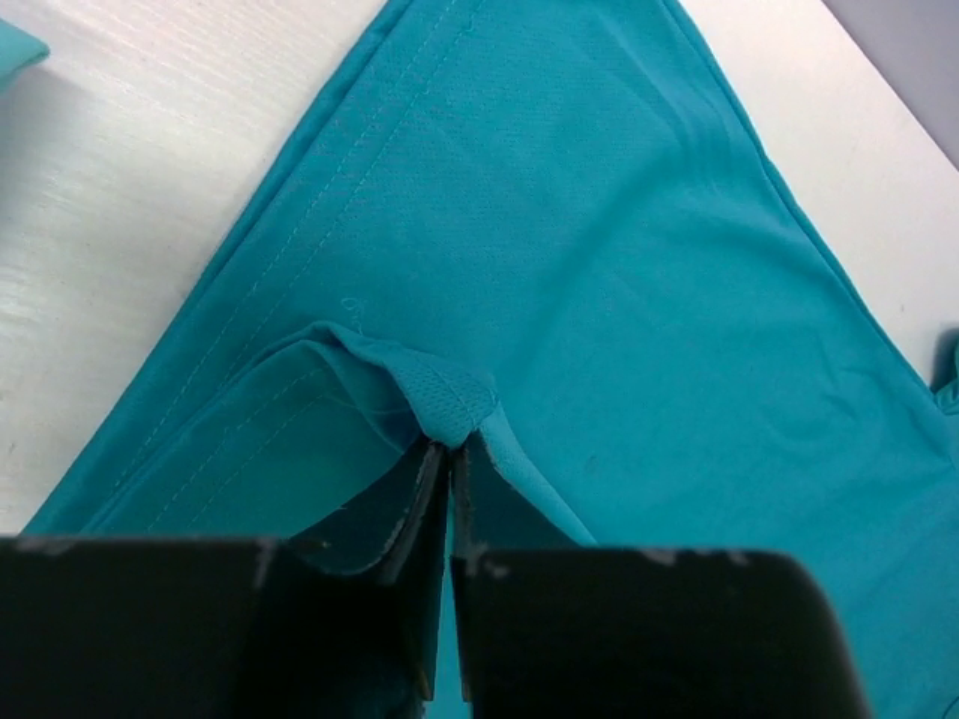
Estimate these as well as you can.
Measured from the fingertips, the deep teal soft cloth t-shirt located at column 525, row 232 is 0.07 meters away.
